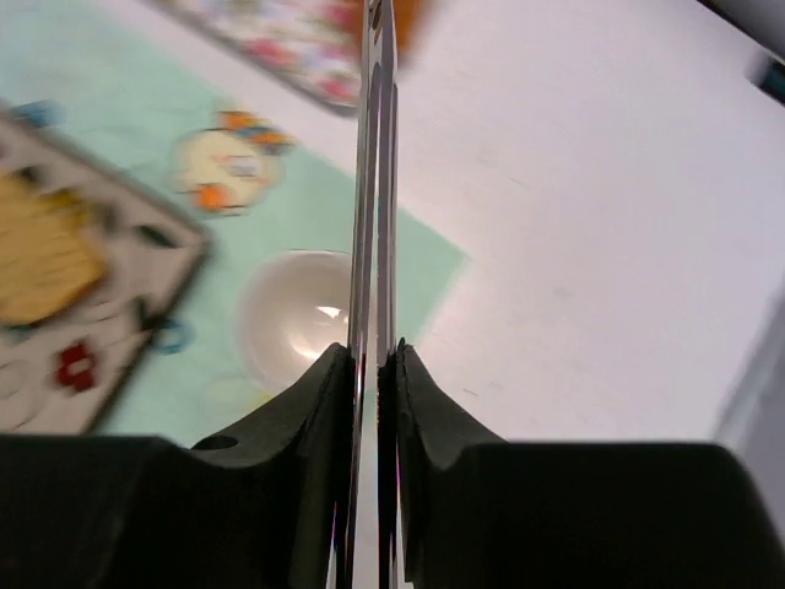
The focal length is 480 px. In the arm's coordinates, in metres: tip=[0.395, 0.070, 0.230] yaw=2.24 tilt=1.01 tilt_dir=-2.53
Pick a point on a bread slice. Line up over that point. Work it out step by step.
Bread slice: pixel (50, 266)
Going straight down, the gripper lands at: (357, 356)
Gap right in the picture ≈ -0.205 m
Gap up in the picture ≈ 0.058 m
Picture right, in the arm's axes = (cos(yaw), sin(yaw)) = (cos(2.24), sin(2.24)) = (-0.620, 0.784)
Picture up, in the arm's axes = (-sin(yaw), cos(yaw)) = (-0.784, -0.620)
Move = gap right * picture right + gap up * picture up = -0.205 * (-0.620, 0.784) + 0.058 * (-0.784, -0.620) = (0.082, -0.197) m
New position = tip + move = (0.395, 0.070) + (0.082, -0.197) = (0.477, -0.127) m
Length of the move = sqrt(0.082^2 + (-0.197)^2) = 0.213 m
Lined up already (within 0.02 m)? 0.213 >= 0.02, so no
